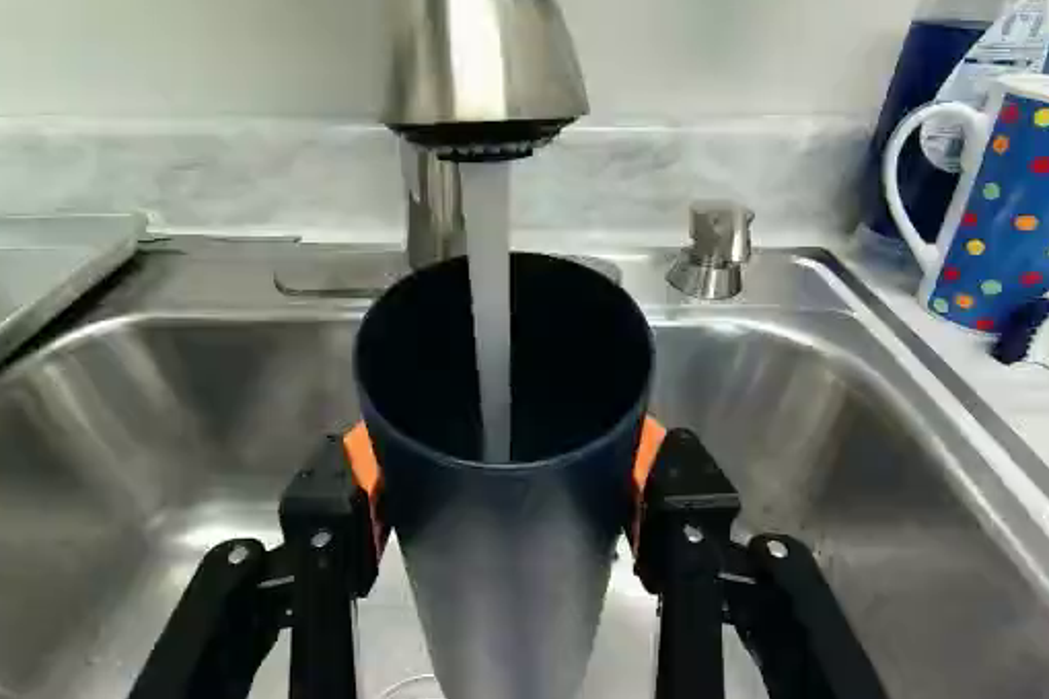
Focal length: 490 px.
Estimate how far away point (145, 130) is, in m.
0.403
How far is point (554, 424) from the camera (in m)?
0.165
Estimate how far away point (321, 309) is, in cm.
34.9
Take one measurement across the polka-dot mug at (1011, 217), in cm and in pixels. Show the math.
Real span ≈ 13.6 cm
Edge pixels: (1011, 75), (1011, 311)
Span in the image = 311 − 75 = 236 px
